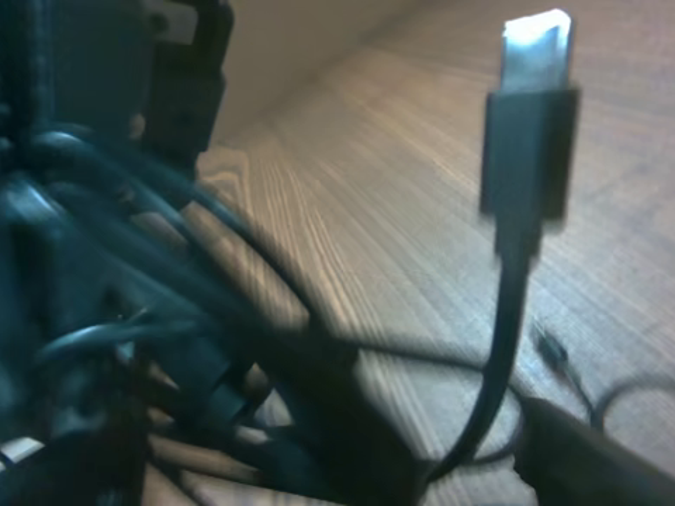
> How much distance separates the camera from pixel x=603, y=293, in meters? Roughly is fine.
Approximately 0.27 m
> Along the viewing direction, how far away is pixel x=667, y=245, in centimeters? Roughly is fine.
Approximately 27 cm
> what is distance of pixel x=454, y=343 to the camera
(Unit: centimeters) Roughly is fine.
Approximately 30 cm
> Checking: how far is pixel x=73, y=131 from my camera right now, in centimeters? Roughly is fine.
Approximately 9 cm
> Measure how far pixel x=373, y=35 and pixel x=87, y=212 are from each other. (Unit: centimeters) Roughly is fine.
Approximately 82 cm
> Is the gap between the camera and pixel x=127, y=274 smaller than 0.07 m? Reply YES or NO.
NO
